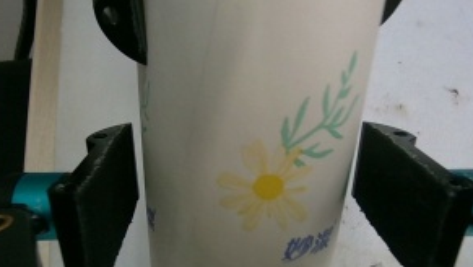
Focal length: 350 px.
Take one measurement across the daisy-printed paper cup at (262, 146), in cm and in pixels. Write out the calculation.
Real size: about 4.2 cm
Edges: (144, 144), (354, 148)
Size in pixels = sqrt((354 - 144)^2 + (148 - 144)^2) = 210 px
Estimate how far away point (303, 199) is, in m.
0.066
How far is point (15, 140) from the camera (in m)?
0.285
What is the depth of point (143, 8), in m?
0.073
